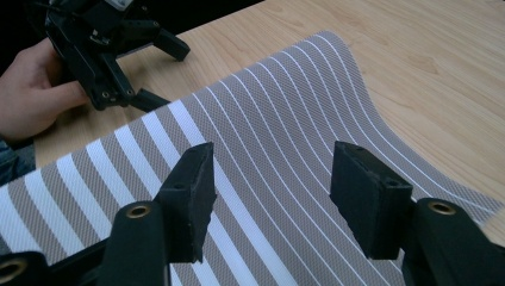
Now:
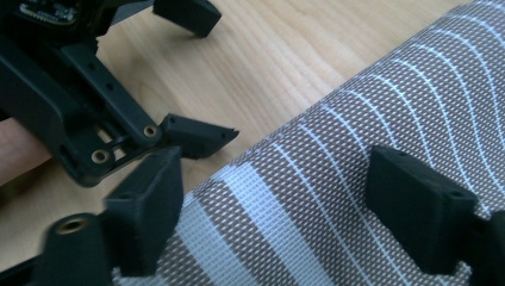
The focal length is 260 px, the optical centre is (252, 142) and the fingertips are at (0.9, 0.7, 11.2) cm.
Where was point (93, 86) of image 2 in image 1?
[110, 69]
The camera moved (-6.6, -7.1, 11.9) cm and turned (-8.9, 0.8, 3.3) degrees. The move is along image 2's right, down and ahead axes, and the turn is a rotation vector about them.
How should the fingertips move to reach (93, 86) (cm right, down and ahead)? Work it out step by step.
Same point in image 1: (110, 69)
Lens distortion: small
With the camera's turn undone = (110, 69) rotated by (8.9, -0.8, -3.3) degrees = (92, 31)
Shift in y = 31 − 86 = -55 px
Pixels from centre = 31 − 142 = -111 px
Depth = (focal length × move down − pixels from centre × move ahead) / shift = (260 × (-7.1) − (-111) × 11.9) / (-55) = (-1846 − (-1320.9)) / (-55) = -525.1 / (-55) = 9.5 cm
Right of the camera = (x − centre x) × depth / focal length = (93 − 252) × 9.5 / 260 = -5.8 cm
Down from the camera = (y − centre y) × depth / focal length = (86 − 142) × 9.5 / 260 = -2.0 cm
Offset = (right, down, depth) − fingertips = (-5.8, -2.0, 9.5) − (0.9, 0.7, 11.2) = (-6.7, -2.7, -1.7) cm
If I closed now, would that point be between the fingertips? no
